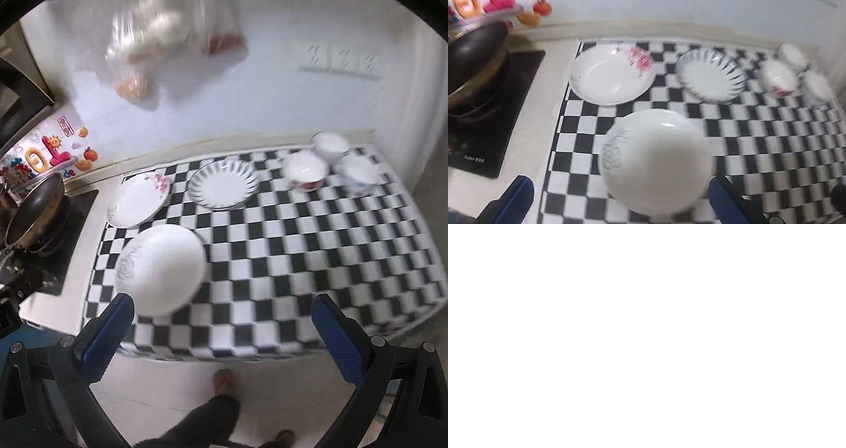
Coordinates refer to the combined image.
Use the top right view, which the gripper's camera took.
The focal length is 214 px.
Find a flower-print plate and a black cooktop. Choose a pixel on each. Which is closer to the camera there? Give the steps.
Flower-print plate: pixel (611, 76), depth ≈ 52.1 cm
Black cooktop: pixel (479, 122), depth ≈ 46.1 cm
Compare the depths: 46.1 < 52.1
Closer: black cooktop
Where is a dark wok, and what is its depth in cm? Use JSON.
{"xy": [462, 66], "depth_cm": 47.7}
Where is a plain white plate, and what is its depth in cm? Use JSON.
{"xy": [655, 161], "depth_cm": 38.8}
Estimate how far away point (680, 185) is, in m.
0.350
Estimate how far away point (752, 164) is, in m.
0.368
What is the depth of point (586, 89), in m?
0.502
